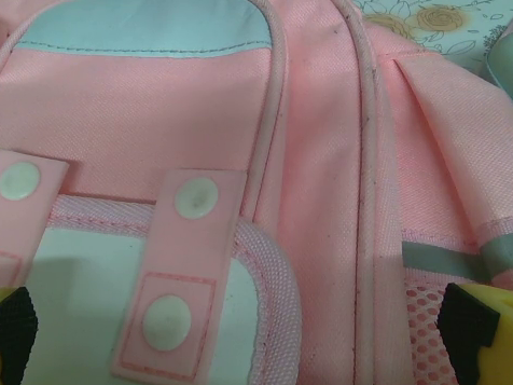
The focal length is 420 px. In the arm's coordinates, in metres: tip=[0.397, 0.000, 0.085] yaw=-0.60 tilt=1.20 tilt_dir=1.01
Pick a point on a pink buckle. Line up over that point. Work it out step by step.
Pink buckle: at (167, 339)
Spot straight below the gripper: (241, 319)
Gap right in the image ≈ -0.019 m
Gap up in the image ≈ -0.003 m
Image right, in the arm's axes = (cos(yaw), sin(yaw)) = (cos(-0.60), sin(-0.60)) = (0.825, -0.565)
Image up, in the arm's axes = (-sin(yaw), cos(yaw)) = (0.565, 0.825)
Move = gap right * image right + gap up * image up = -0.019 * (0.825, -0.565) + (-0.003) * (0.565, 0.825) = (-0.017, 0.008) m
Target = tip + move = (0.397, 0.000) + (-0.017, 0.008) = (0.380, 0.008) m
Length of the move = sqrt((-0.017)^2 + 0.008^2) = 0.019 m
Lined up already (within 0.02 m)? 0.019 < 0.02, so yes
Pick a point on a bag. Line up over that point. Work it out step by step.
Bag: at (216, 94)
Spot straight below the gripper: (241, 319)
Gap right in the image ≈ -0.006 m
Gap up in the image ≈ 0.073 m
Image right, in the arm's axes = (cos(yaw), sin(yaw)) = (cos(-0.60), sin(-0.60)) = (0.825, -0.565)
Image up, in the arm's axes = (-sin(yaw), cos(yaw)) = (0.565, 0.825)
Move = gap right * image right + gap up * image up = -0.006 * (0.825, -0.565) + 0.073 * (0.565, 0.825) = (0.036, 0.064) m
Target = tip + move = (0.397, 0.000) + (0.036, 0.064) = (0.433, 0.064) m
Length of the move = sqrt(0.036^2 + 0.064^2) = 0.073 m
Lined up already (within 0.02 m)? 0.073 >= 0.02, so no
